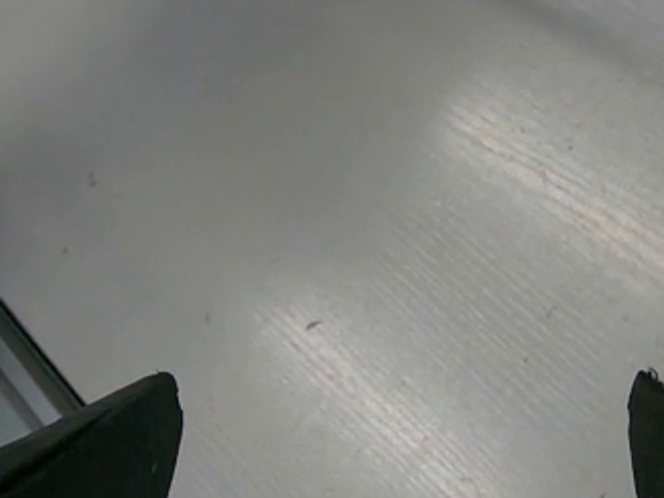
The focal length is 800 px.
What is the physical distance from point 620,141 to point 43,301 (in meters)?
0.31

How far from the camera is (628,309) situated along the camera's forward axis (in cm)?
29.7

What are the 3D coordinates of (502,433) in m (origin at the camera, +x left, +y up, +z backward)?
(-0.068, -0.074, -0.309)

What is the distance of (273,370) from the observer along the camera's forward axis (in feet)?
1.21

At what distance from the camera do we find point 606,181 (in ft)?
1.03

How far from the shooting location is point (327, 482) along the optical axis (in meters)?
0.34

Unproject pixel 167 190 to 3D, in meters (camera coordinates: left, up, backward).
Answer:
(0.083, 0.030, -0.424)

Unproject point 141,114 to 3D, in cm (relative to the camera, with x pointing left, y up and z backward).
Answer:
(10.1, 7.1, -44.6)

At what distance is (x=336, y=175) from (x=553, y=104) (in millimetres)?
105

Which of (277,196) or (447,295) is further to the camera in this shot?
(277,196)

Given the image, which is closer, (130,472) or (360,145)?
(130,472)

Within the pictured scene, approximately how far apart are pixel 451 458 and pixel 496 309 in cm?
6.3

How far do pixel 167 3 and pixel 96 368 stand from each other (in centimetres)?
20.1

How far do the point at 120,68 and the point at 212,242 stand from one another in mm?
127

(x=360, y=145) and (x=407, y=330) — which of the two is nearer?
(x=407, y=330)

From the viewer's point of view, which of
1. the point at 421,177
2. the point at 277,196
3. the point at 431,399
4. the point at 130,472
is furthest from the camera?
the point at 277,196

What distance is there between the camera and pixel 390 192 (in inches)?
14.21

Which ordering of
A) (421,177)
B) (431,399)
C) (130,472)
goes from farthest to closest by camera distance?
(421,177) → (431,399) → (130,472)

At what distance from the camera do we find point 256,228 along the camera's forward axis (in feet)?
1.28

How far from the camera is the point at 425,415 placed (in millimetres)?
327

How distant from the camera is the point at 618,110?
319mm

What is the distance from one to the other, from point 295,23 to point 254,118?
0.172 feet

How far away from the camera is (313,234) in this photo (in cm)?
37.5
